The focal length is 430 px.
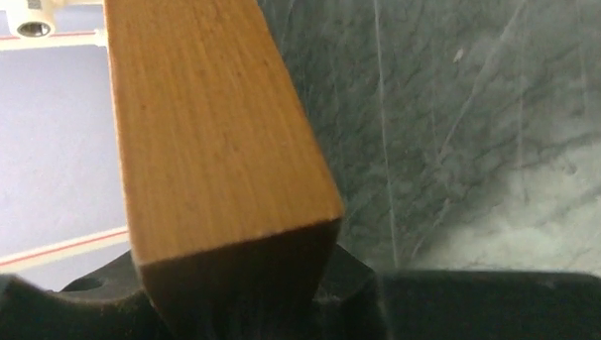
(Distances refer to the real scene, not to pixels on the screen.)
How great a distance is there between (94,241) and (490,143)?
0.63 metres

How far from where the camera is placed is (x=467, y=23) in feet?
0.58

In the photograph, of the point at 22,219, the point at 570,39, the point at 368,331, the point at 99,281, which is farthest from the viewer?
the point at 22,219

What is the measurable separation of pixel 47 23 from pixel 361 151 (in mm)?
318

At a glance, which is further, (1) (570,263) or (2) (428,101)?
(2) (428,101)

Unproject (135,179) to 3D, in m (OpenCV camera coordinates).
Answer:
(-0.018, 0.001, 0.044)

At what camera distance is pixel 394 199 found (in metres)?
0.24

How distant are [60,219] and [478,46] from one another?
779 mm

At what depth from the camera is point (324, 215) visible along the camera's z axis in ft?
0.15

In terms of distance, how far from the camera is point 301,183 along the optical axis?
48 millimetres

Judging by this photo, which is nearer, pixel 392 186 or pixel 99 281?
pixel 99 281

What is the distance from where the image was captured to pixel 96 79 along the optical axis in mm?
839

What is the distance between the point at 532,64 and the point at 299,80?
0.525ft

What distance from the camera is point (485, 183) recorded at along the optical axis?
0.19 m

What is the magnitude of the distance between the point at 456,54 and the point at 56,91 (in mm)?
829

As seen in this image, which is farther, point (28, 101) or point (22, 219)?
point (28, 101)

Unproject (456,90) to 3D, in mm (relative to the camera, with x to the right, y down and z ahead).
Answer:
(66, -34, 188)

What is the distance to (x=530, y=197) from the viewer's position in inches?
6.75

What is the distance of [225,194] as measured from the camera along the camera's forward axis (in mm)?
46

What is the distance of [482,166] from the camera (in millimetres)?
186

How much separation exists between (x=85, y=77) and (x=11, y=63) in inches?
5.38

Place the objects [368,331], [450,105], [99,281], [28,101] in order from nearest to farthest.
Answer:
[368,331]
[99,281]
[450,105]
[28,101]

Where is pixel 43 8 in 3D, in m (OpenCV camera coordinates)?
(-0.234, -0.147, 0.365)
